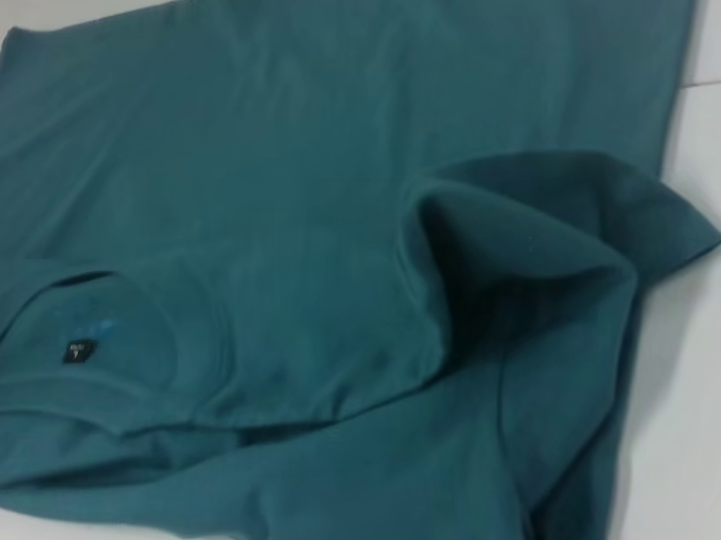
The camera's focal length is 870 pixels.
pixel 681,167 camera depth (meters): 0.369
estimated depth of pixel 19,32 (meters): 0.737
pixel 254,415 distance from lens (meters): 0.369
nearer of pixel 603,134 and pixel 240,534: pixel 240,534
nearest to cam (pixel 261,6|pixel 675,238): pixel 675,238
